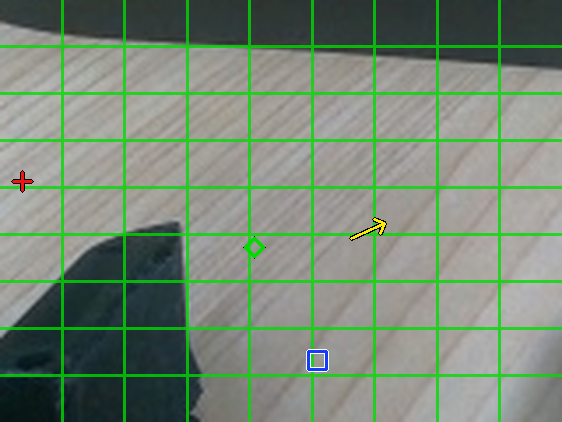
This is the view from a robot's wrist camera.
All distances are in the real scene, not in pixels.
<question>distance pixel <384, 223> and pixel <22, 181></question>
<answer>~2.2 inches</answer>
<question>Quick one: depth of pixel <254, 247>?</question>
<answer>~4.6 inches</answer>
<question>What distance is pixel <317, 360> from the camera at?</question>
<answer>~4.2 inches</answer>
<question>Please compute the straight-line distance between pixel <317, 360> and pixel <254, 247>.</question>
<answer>~0.8 inches</answer>
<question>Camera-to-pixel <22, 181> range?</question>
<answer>~4.8 inches</answer>
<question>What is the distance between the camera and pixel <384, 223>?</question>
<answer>~4.6 inches</answer>
